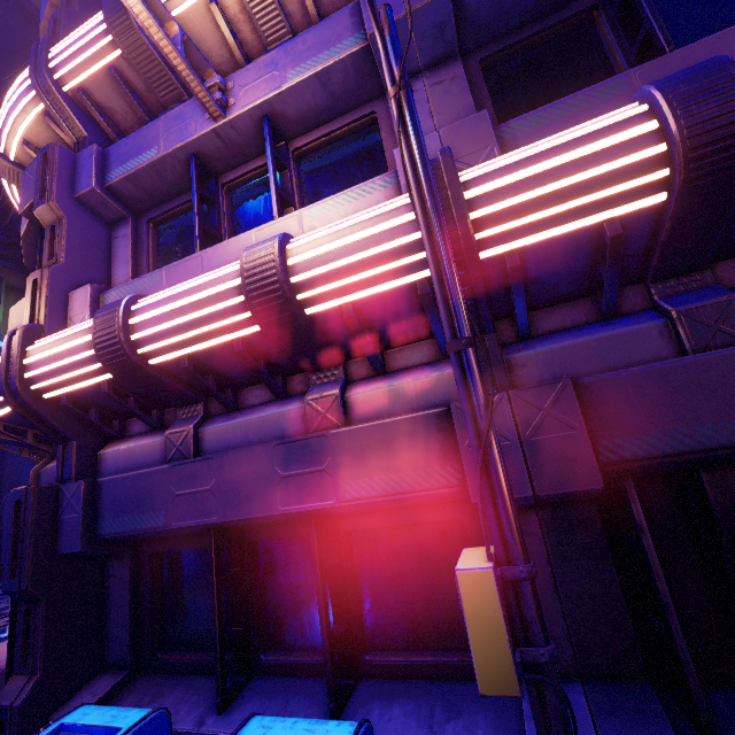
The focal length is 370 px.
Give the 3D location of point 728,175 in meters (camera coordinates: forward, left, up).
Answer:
(2.22, -2.18, 1.16)

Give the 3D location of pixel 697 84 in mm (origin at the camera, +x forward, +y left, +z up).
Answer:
(2191, -1969, 1688)

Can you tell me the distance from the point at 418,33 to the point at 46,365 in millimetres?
5391

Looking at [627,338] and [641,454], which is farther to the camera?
[627,338]

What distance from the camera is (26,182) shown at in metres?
5.38

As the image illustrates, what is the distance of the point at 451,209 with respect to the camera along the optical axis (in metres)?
2.67

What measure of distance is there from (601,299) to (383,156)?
305cm

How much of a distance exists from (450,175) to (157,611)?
5.54 meters

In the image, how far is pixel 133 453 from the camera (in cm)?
448

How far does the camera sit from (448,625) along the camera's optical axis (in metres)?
3.32

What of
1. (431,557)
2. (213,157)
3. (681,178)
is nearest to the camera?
(681,178)

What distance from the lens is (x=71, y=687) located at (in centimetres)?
389

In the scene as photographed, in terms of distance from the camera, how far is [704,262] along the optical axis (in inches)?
111

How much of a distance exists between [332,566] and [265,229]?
11.5 feet

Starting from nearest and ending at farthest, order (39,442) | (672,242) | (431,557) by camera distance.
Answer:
(672,242)
(431,557)
(39,442)

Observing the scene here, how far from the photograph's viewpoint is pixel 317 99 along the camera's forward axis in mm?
4457

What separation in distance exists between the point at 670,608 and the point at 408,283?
2.85 meters

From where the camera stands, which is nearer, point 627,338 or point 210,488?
point 627,338

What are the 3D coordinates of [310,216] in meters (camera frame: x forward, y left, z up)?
(3.84, 0.59, 1.58)

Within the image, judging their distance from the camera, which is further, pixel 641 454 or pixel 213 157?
pixel 213 157

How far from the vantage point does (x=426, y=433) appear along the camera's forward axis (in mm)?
3004

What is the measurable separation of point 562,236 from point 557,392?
1.13m

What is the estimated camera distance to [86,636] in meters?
4.12
